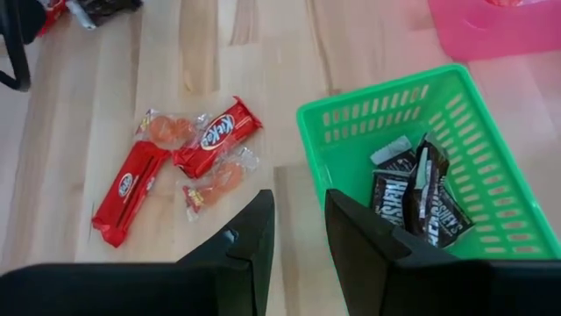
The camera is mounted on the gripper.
The fingertips would draw even with the red candy located at (237, 124) after a forward move of 5.5 inches.
Looking through the camera, the green basket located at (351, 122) is about 8.3 inches away.
The side-to-side move that centers the gripper on the green basket is 1.7 inches right.
To reach the red candy located at (237, 124), the hand has to go left.
The TCP, moving up or down in the tool frame to center on the green basket, needs to go 0.2 inches up.
